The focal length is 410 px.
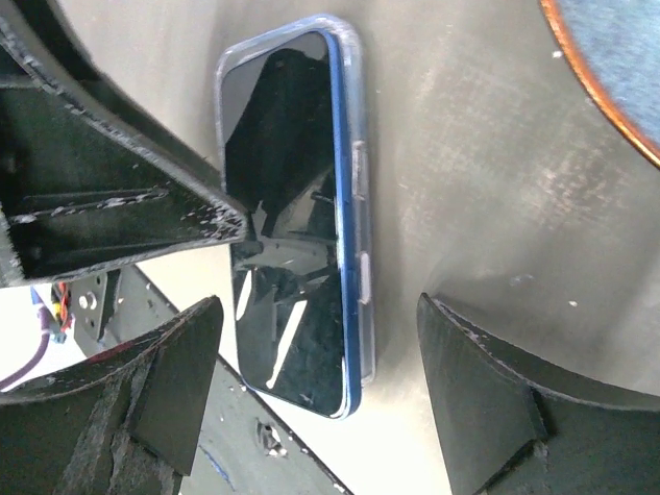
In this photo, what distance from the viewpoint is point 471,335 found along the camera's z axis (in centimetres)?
10.5

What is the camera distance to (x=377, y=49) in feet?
0.48

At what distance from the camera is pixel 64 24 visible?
0.15 metres

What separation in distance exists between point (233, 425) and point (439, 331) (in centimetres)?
15.7

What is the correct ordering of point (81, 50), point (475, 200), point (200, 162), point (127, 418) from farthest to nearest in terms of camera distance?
point (200, 162) → point (81, 50) → point (475, 200) → point (127, 418)

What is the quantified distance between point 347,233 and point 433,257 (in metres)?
0.03

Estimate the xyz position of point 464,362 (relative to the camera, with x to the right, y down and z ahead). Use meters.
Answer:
(0.033, 0.028, 0.101)

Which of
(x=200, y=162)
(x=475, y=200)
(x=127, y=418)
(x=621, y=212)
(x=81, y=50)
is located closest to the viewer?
(x=127, y=418)

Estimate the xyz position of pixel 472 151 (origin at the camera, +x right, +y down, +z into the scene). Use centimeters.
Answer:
(4.6, -3.1, 13.2)

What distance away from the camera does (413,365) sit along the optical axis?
0.16m

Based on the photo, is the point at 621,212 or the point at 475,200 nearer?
the point at 621,212

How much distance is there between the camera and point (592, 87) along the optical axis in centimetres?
8.8

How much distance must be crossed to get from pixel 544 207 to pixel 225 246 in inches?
5.95

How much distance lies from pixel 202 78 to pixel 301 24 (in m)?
0.07

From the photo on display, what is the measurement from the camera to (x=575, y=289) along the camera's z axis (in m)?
0.12

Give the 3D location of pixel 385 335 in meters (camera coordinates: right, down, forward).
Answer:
(0.022, 0.035, 0.162)

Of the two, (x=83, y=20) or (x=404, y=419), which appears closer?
(x=404, y=419)

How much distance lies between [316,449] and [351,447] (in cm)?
2.3

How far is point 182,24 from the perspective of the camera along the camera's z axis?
8.29 inches

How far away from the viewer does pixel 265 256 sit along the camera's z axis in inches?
6.82

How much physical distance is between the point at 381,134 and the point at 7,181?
0.404 feet

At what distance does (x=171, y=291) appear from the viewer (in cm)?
25.2
